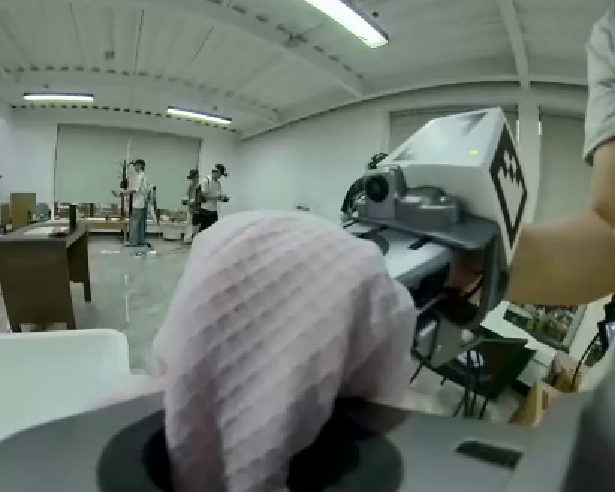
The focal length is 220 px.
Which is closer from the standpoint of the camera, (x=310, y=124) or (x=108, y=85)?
(x=108, y=85)

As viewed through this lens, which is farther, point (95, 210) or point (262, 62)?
point (95, 210)

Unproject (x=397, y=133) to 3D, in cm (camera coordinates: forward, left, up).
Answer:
(291.3, -121.3, 145.3)

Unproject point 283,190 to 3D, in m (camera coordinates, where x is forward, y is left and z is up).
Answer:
(4.339, 0.431, 1.066)

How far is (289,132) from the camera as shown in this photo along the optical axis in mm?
4227

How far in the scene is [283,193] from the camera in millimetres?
4359

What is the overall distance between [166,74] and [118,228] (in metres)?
2.946

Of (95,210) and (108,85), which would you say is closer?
(108,85)

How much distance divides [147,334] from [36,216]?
4.455 metres

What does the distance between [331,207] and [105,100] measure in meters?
4.676

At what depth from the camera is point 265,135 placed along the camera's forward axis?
15.584ft

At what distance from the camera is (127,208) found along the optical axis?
382.5 cm

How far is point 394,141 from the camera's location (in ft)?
9.678

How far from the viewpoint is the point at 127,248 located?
3207mm

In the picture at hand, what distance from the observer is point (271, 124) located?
440.2 centimetres

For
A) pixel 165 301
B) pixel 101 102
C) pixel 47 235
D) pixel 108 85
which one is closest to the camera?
pixel 47 235

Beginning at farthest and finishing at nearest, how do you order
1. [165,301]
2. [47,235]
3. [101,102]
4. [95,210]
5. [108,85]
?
[95,210]
[101,102]
[108,85]
[165,301]
[47,235]

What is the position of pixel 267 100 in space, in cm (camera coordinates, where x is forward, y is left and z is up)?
(370.0, 58.5, 259.0)

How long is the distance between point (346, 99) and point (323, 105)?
43.8cm

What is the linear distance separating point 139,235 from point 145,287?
6.923 feet

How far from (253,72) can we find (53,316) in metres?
3.584

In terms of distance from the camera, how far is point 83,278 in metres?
1.344

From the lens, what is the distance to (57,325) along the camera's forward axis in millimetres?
948
